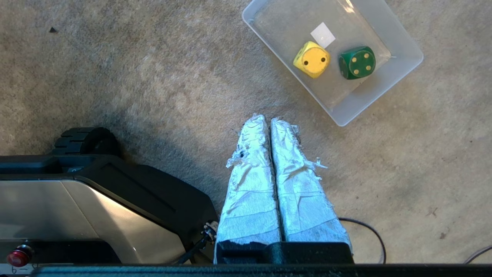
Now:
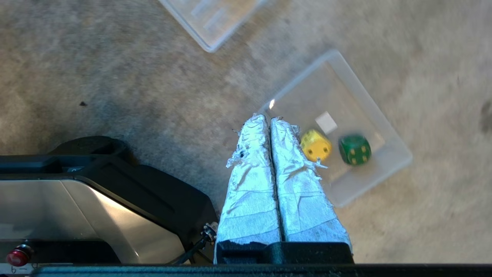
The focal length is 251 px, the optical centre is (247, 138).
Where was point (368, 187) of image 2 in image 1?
[374, 100]
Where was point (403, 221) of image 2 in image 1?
[416, 152]
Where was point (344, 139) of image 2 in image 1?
[344, 51]
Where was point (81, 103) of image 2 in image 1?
[53, 32]
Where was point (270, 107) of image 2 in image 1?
[256, 19]
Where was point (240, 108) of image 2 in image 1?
[226, 25]
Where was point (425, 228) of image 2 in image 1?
[441, 160]
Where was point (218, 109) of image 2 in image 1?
[202, 27]
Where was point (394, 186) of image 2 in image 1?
[403, 110]
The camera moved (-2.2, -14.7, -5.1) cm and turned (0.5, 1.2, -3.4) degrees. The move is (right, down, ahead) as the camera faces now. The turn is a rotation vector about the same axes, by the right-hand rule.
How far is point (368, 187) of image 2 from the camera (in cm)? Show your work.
Same point in image 1: (374, 100)
Lens distortion: small
With the camera's turn undone = (374, 100) rotated by (-0.5, -1.2, 3.4) degrees = (369, 110)
Parallax in y = 110 − 187 = -77 px
Pixels from centre = 110 − 138 = -28 px
Depth = (focal length × move down − pixels from centre × move ahead) ÷ parallax = (251 × (-14.7) − (-28) × (-5.1)) ÷ (-77) = (-3689.7 − 142.8) ÷ (-77) = -3832.5 ÷ (-77) = 49.8 cm
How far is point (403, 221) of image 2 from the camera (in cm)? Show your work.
Same point in image 1: (416, 152)
Lens distortion: small
With the camera's turn undone = (416, 152) rotated by (-0.5, -1.2, 3.4) degrees = (407, 164)
Parallax in y = 164 − 221 = -57 px
Pixels from centre = 164 − 138 = 26 px
Depth = (focal length × move down − pixels from centre × move ahead) ÷ parallax = (251 × (-14.7) − 26 × (-5.1)) ÷ (-57) = (-3689.7 − (-132.6)) ÷ (-57) = -3557.1 ÷ (-57) = 62.4 cm
